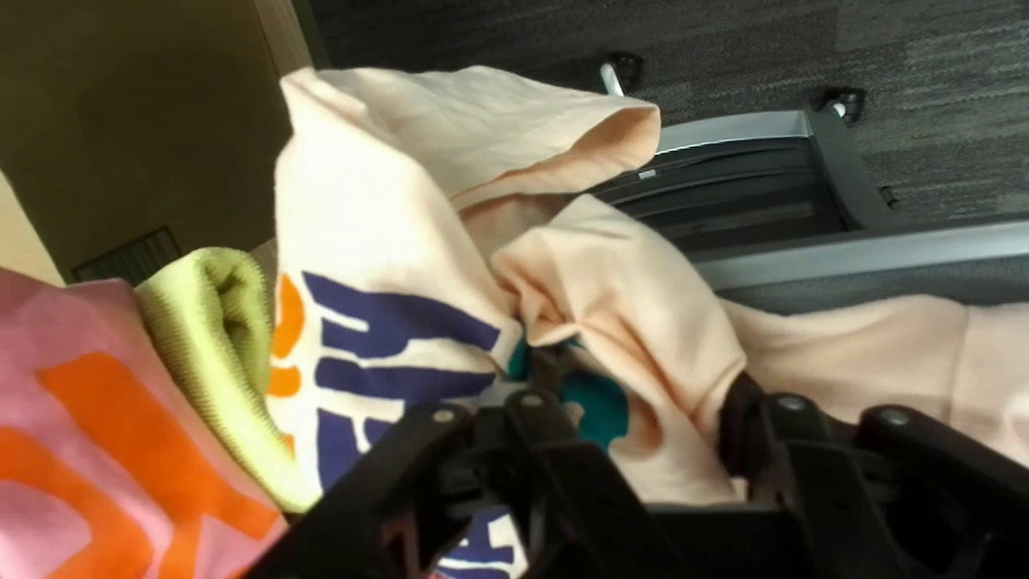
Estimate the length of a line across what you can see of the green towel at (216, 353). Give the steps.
True size: about 8.0 cm
Endpoints: (191, 251), (247, 472)
Apparent size = sqrt((247 - 191)^2 + (472 - 251)^2) = 228 px
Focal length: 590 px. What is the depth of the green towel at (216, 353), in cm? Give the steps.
Depth = focal length * true size / apparent size = 590 * 8.0 / 228 = 20.7 cm
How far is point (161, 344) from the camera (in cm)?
20.1
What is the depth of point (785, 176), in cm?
59.5
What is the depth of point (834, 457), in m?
0.099
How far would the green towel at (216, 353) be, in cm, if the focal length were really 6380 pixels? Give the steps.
Depth = focal length * true size / apparent size = 6380 * 8.0 / 228 = 223.9 cm
